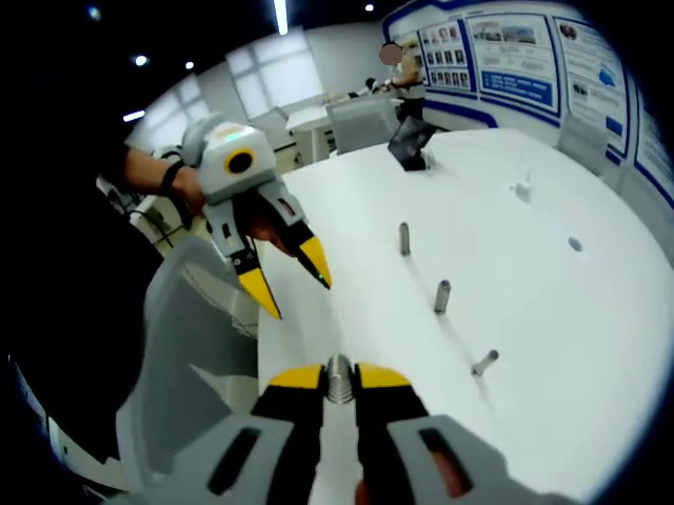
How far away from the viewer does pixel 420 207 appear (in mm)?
417

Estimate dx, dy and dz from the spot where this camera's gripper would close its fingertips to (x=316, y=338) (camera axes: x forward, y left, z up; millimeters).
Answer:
(155, 36, -41)

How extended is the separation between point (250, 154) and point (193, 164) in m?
0.060

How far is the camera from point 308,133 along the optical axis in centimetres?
232.0

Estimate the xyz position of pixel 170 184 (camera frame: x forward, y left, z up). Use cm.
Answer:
(21.7, 22.7, 10.2)

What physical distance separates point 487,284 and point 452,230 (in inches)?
4.90

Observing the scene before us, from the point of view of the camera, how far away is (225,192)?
0.592ft

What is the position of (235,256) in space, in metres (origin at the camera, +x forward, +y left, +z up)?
(0.179, 0.092, 0.004)

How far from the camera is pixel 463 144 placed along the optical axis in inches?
24.21

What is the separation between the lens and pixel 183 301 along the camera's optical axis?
0.886ft

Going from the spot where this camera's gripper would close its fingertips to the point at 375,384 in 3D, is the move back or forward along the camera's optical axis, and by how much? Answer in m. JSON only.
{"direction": "back", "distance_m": 0.042}

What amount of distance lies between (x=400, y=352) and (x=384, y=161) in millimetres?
564

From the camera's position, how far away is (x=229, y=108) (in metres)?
3.192

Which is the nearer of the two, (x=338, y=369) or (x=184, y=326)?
(x=338, y=369)

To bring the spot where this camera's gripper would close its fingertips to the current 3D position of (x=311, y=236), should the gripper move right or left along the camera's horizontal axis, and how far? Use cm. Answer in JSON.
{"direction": "left", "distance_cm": 3.1}

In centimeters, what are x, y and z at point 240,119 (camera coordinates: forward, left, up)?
(340.9, 198.1, 281.0)

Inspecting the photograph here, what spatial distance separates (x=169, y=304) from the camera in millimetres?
243

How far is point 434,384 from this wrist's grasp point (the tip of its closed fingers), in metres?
0.145

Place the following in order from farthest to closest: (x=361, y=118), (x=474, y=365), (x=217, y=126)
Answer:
1. (x=361, y=118)
2. (x=474, y=365)
3. (x=217, y=126)

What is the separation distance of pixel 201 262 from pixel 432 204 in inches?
17.56

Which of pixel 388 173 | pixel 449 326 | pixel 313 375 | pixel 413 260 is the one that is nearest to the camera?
pixel 313 375

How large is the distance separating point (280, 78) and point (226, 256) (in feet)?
15.026

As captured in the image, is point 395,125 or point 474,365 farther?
point 395,125

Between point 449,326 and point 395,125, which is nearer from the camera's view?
point 449,326

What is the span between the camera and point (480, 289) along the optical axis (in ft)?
0.858

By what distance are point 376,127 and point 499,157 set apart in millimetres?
987

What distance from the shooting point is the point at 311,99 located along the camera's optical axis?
3381mm
